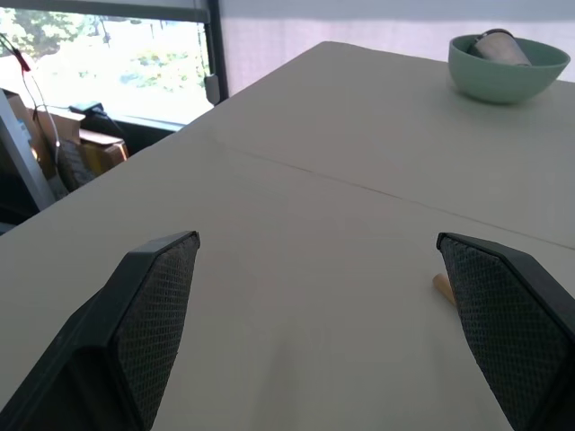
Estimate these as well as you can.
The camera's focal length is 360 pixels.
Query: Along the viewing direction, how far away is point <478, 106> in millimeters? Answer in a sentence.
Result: Point <478, 106> has a depth from the camera of 449 millimeters.
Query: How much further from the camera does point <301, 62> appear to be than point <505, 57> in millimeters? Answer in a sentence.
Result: From the viewpoint, point <301, 62> is farther than point <505, 57> by approximately 117 millimeters.
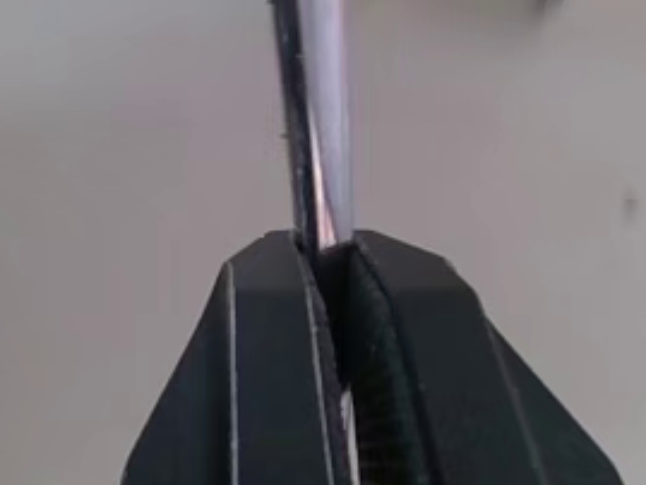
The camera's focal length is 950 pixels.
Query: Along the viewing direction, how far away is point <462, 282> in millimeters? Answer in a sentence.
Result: Point <462, 282> has a depth from the camera of 81 millimeters.
